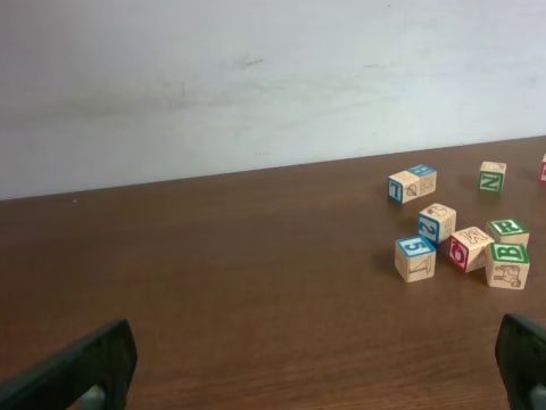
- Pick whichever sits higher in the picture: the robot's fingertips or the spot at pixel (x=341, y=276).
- The spot at pixel (x=341, y=276)
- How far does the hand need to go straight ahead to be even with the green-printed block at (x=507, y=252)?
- 21.6 cm
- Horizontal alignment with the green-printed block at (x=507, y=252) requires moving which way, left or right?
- Right
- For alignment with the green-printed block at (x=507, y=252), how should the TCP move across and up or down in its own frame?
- Right by 17.6 cm, then down by 11.6 cm
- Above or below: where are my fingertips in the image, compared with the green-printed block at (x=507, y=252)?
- Below
